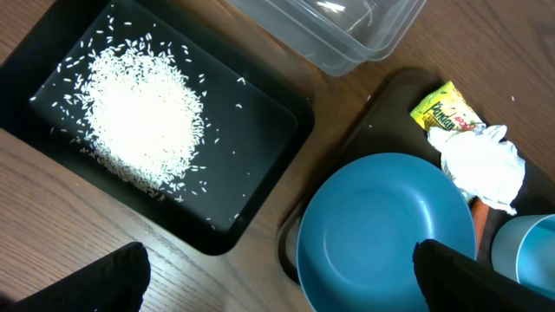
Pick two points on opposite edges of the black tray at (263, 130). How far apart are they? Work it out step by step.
True size ≈ 28.6 cm
Edges: (31, 31), (275, 183)
Size in the image = sqrt((275 - 31)^2 + (183 - 31)^2) = 287 px
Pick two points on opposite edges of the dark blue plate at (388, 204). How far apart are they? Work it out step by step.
True size ≈ 19.2 cm
Edges: (299, 233), (473, 231)
Size in the image = sqrt((473 - 299)^2 + (233 - 231)^2) = 174 px
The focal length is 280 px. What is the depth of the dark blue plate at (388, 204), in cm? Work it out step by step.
Depth = focal length * true size / size in the image = 280 * 19.2 / 174 = 30.9 cm
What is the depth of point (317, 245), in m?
0.322
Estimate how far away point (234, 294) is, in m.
0.316
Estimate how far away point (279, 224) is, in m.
0.325
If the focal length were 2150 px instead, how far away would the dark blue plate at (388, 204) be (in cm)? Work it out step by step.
Depth = focal length * true size / size in the image = 2150 * 19.2 / 174 = 237.2 cm
